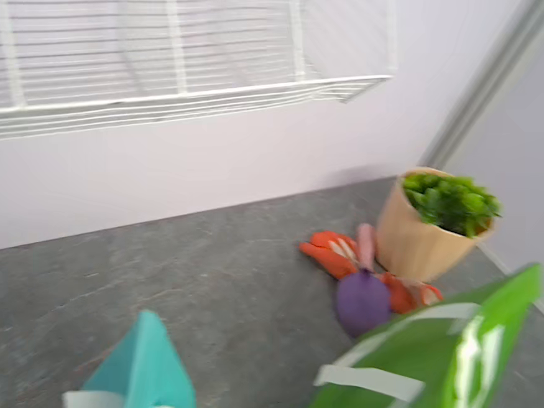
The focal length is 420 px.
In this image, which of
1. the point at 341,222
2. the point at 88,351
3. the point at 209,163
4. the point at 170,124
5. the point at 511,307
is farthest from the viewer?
the point at 341,222

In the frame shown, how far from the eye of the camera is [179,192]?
0.629 m

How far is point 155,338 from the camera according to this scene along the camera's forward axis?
267mm

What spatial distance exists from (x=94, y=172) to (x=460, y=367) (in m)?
0.446

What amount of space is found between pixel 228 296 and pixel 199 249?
0.084 meters

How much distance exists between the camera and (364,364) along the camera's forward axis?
0.402 m

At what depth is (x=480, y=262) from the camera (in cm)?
79.1

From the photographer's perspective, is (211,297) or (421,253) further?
(421,253)

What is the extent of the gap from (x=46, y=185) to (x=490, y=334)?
498 mm

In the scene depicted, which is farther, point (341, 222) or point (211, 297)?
point (341, 222)

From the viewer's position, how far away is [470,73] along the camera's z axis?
2.696ft

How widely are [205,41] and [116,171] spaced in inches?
7.60

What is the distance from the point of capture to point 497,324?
0.388 m

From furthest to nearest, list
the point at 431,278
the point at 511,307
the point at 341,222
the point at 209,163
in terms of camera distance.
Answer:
the point at 341,222
the point at 431,278
the point at 209,163
the point at 511,307

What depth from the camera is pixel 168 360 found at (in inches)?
11.22

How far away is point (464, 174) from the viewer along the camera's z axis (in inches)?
34.48

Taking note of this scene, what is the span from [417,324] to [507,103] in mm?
531

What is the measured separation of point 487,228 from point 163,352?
1.644 feet

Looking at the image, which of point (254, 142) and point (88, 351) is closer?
point (88, 351)

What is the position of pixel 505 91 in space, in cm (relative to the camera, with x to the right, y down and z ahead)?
(37.5, -17.1, 80.7)

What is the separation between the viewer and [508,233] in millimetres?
822

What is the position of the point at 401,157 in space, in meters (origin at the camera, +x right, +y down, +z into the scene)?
(0.237, -0.080, 0.878)

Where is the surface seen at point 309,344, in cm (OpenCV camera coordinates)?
(4.5, 17.5, 56.3)
